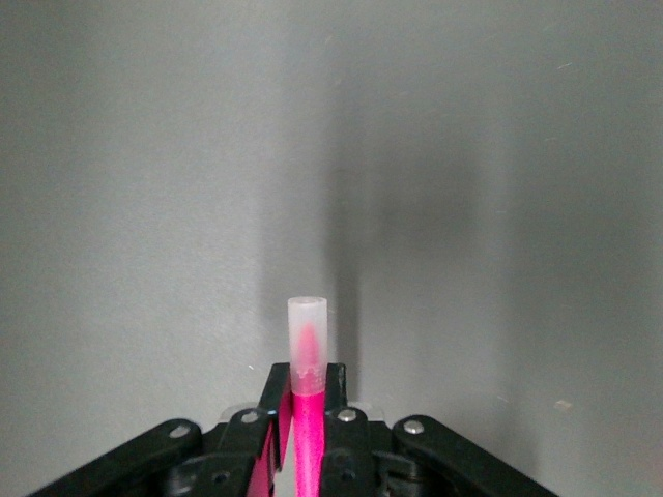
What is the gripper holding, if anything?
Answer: A pink marker with a translucent cap
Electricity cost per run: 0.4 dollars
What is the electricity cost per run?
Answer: The electricity cost per run is 0.4 dollars.
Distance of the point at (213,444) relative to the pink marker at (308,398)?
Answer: 43 millimeters
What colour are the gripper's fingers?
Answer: The gripper's fingers are black.
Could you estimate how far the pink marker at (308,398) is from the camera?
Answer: 149 millimeters
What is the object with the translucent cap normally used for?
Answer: Marking or highlighting
